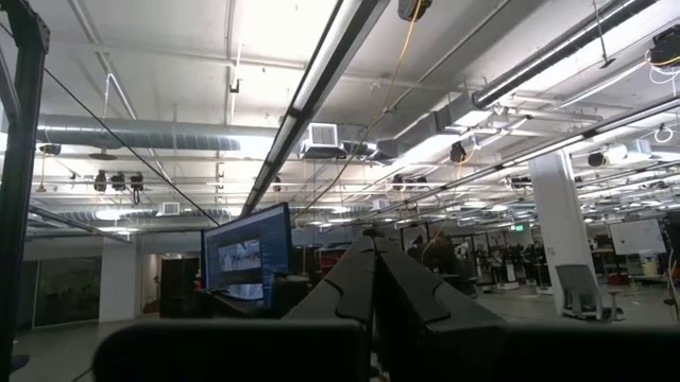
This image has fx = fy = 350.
The spot at pixel (329, 135) nearer to the lens than the spot at pixel (632, 189)?
Answer:
Yep.
I want to know how far the spot at pixel (584, 86) is from the camera. Answer in m.
Answer:
3.53
Need depth of the spot at pixel (62, 209) from the camera. Answer in m.
Answer:
4.81
What distance separates the spot at pixel (327, 65) from the spot at pixel (329, 135), in m?
Answer:
1.84
I'd like the distance from the camera to the spot at pixel (327, 65). Answer in m.
Answer:
1.89
Depth estimate for the spot at pixel (485, 87), please. Answer in m.
Answer:
3.17
For the log: distance between the spot at pixel (632, 189) and the spot at pixel (485, 87), in m?
Answer:
3.63
